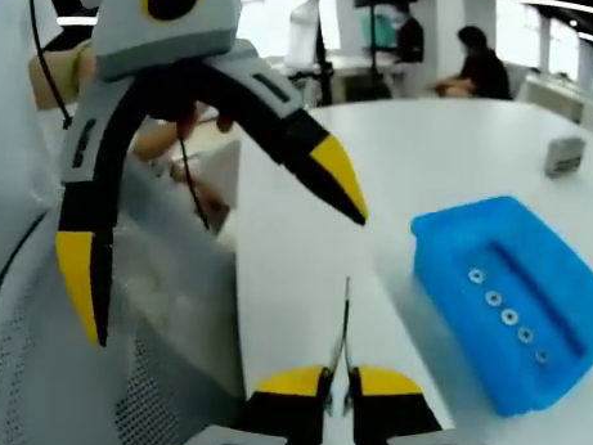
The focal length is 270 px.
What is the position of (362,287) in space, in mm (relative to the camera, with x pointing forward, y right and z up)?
(220, 54, -55)

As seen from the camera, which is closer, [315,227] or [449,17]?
[315,227]

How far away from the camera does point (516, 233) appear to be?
19.4cm

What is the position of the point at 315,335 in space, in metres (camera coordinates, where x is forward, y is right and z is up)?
(0.193, 0.013, -0.084)

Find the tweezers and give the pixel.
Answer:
(345,317)

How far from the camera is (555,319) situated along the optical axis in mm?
137

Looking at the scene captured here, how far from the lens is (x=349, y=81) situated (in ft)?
7.620

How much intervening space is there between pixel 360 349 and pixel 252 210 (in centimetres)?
22.1

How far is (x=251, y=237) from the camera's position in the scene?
11.80 inches

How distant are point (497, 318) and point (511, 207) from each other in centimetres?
10.7

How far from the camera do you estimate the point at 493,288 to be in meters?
0.184

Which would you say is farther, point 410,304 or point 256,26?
point 256,26

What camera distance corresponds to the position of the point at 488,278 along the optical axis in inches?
7.62

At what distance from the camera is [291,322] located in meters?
0.206

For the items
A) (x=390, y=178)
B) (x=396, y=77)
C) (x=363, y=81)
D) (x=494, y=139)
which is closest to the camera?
(x=390, y=178)

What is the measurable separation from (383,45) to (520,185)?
1.705m

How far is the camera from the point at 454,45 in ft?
8.853

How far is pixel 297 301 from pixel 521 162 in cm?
44.6
